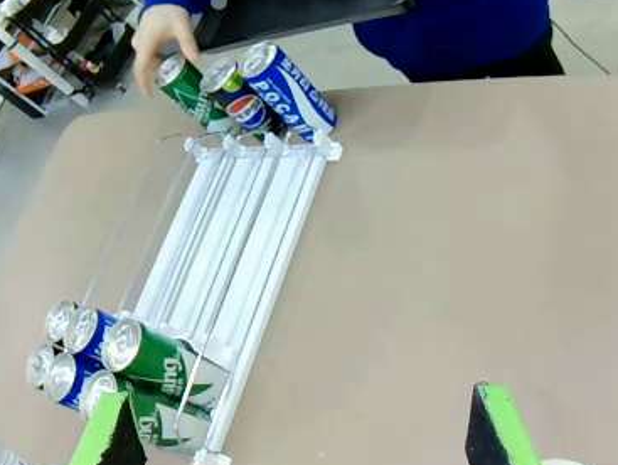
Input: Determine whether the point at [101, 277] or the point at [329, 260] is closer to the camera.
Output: point at [329, 260]
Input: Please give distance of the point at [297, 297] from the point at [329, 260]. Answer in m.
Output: 0.051
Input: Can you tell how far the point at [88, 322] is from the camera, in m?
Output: 0.578
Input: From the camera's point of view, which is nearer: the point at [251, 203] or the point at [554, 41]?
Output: point at [251, 203]
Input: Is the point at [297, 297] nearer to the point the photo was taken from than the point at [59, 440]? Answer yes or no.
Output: Yes.
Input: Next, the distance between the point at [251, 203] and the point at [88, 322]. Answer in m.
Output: 0.249
